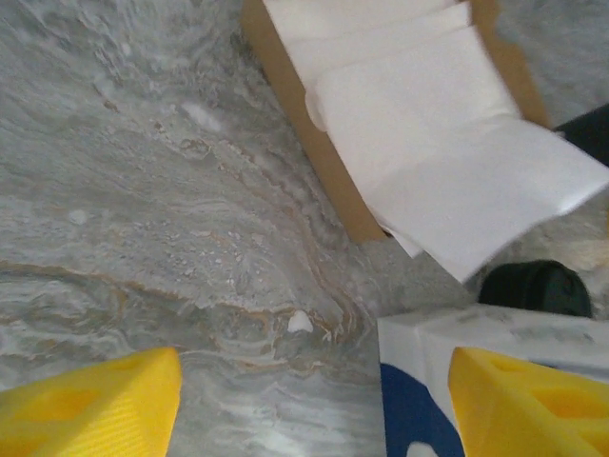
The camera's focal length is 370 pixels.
<question>whats the distance to the cardboard box @ (360, 224) from the gripper fingers
Options: 21.0 cm | 9.6 cm</question>
<answer>21.0 cm</answer>
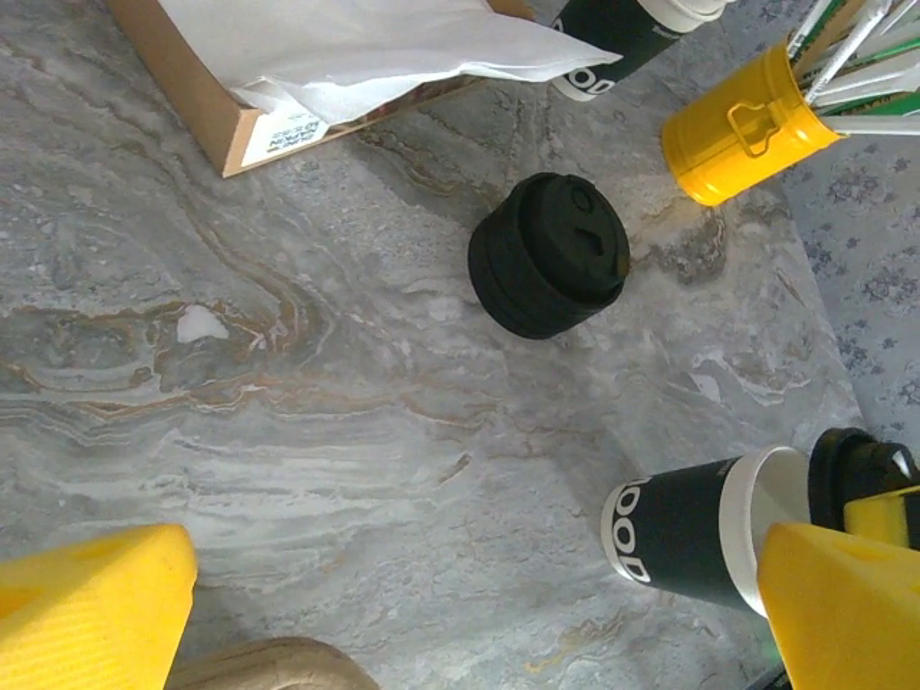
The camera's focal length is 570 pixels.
<question>whats the distance to the black lid @ (851, 467) from the gripper fingers
Options: 22.7 cm | 11.4 cm</question>
<answer>22.7 cm</answer>
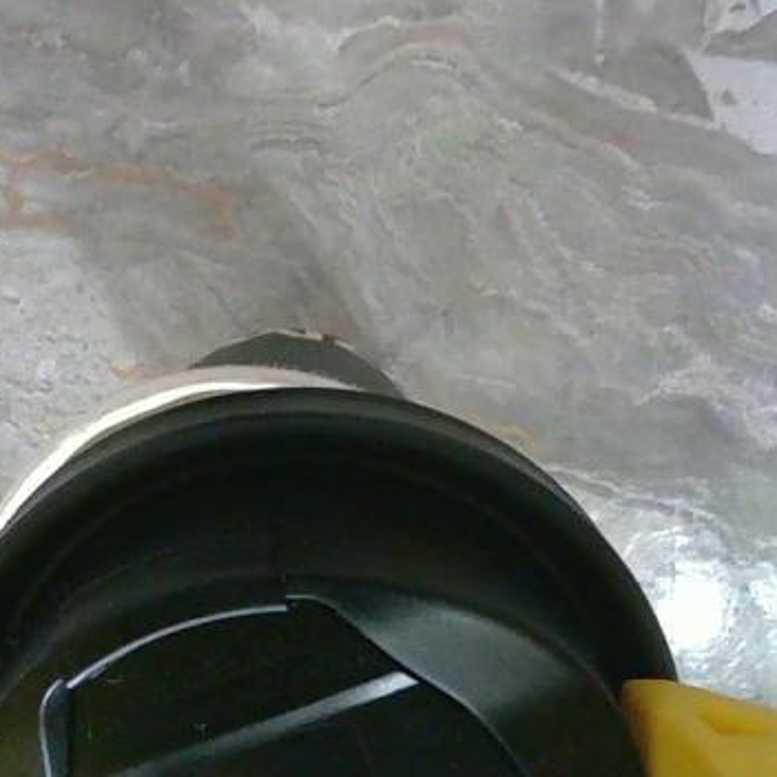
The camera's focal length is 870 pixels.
<question>whats the distance to the lid @ (297, 649) from the gripper fingers
Options: 2.0 cm | 3.2 cm</question>
<answer>2.0 cm</answer>
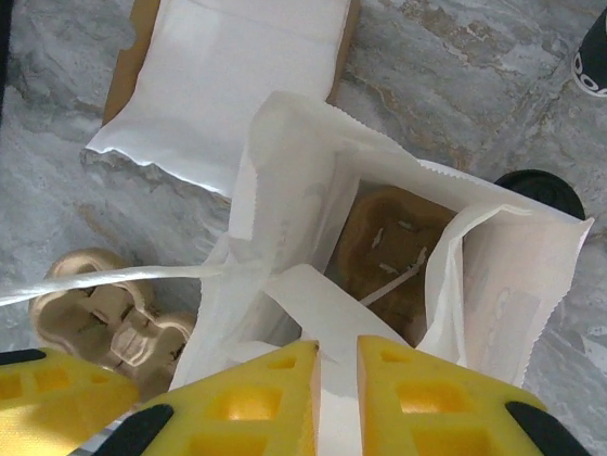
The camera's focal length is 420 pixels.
<question>whats the distance to the brown cup carrier @ (110, 327) from the gripper fingers
Options: 43.2 cm | 22.5 cm</question>
<answer>43.2 cm</answer>
